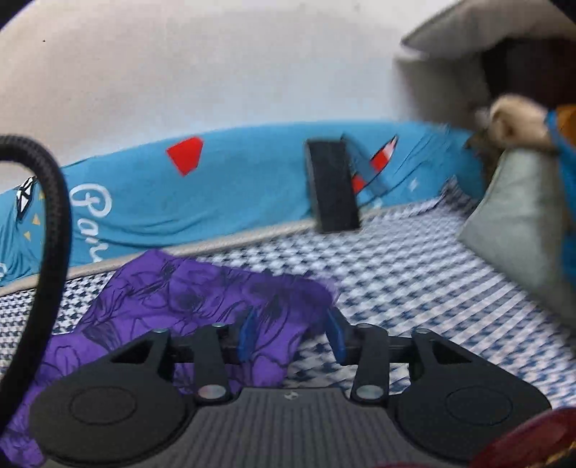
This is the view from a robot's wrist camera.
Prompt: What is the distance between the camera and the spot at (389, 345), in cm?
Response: 8.2 cm from the camera.

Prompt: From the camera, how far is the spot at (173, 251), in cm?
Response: Depth: 38.8 cm.

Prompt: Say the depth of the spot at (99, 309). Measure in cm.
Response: 22.5 cm.

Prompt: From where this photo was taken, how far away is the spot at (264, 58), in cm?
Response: I'd say 40.9 cm.

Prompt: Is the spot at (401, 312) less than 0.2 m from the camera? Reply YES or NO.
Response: NO

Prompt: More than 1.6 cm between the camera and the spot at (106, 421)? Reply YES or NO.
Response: YES

